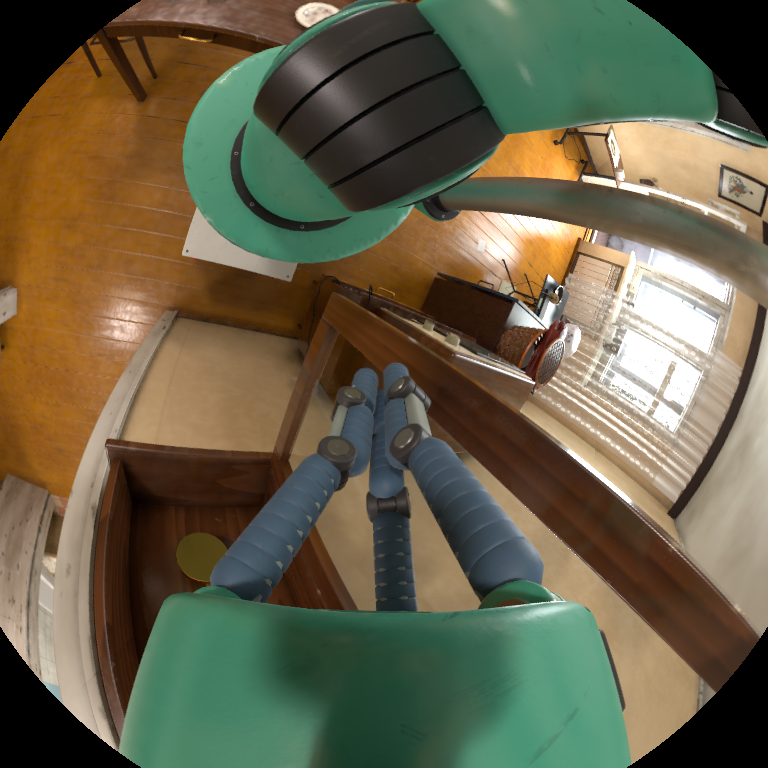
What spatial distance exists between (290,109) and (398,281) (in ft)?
5.476

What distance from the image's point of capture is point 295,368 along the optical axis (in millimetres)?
1121

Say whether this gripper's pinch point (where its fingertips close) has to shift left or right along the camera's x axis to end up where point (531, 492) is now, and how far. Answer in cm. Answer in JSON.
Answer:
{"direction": "right", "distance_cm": 7.4}

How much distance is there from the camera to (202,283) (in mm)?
1091

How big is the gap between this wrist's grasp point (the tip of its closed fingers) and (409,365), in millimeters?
41

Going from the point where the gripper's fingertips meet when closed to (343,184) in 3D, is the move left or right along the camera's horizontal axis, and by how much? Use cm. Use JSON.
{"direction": "left", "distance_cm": 2.3}

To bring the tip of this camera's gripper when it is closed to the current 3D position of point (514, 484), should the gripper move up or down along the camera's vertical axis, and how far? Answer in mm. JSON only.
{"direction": "down", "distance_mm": 47}

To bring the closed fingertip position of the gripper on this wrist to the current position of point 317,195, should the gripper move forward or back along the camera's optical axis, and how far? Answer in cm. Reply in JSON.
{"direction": "forward", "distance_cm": 4.3}

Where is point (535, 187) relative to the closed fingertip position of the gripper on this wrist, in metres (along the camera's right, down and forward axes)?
(0.166, -0.219, 0.045)

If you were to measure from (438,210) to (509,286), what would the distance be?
2218mm

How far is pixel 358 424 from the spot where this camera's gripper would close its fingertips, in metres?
0.054

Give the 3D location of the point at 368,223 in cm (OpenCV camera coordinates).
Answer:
(-2.1, -22.0, 33.1)

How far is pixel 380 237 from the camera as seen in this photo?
0.351 m

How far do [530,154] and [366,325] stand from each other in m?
2.713

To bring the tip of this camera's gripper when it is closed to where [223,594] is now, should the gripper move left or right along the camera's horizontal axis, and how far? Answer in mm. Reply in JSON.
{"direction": "left", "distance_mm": 34}

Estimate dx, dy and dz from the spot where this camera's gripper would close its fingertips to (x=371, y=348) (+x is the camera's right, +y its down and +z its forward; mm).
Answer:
(-10, -36, 71)

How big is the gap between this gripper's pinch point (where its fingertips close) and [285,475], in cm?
25.7

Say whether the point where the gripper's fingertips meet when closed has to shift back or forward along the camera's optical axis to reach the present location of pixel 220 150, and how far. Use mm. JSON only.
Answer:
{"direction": "forward", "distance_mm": 22}

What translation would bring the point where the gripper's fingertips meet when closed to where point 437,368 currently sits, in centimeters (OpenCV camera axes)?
(3.6, -1.5, 1.0)

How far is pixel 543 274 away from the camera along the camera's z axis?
2.425m
